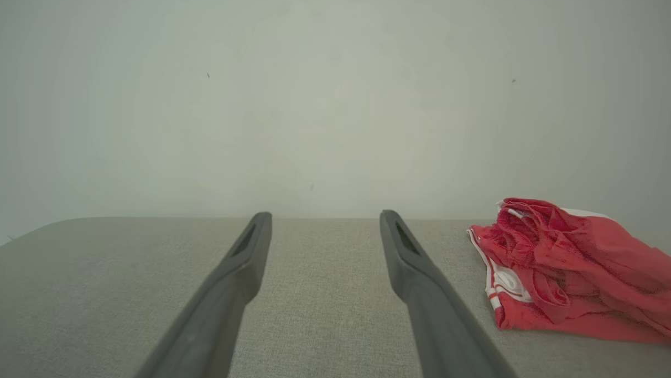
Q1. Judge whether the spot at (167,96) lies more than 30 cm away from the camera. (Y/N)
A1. Y

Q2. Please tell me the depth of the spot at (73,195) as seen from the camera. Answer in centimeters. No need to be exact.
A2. 71

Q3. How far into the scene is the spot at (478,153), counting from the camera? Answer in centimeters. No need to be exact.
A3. 54

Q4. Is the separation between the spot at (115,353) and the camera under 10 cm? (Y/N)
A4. N

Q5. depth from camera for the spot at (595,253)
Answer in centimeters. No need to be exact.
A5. 21

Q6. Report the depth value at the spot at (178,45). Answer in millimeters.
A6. 552

